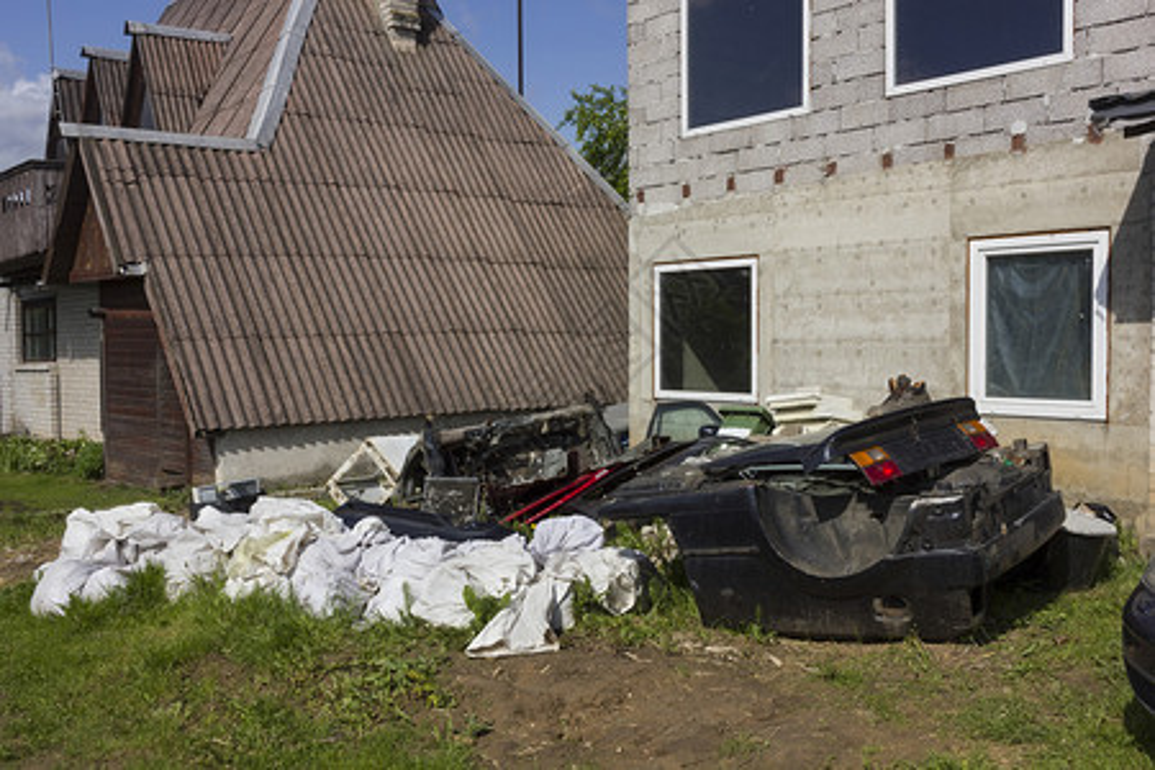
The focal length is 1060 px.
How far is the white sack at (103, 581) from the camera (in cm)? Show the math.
Opposite edges: (79, 596), (126, 572)
Real size ≈ 35.6 cm
Apparent size = √((126 - 79)² + (596 - 572)²) = 53 px
Distance from the camera = focal length × real size / apparent size = 1060 × 35.6 / 53 = 712.0 cm
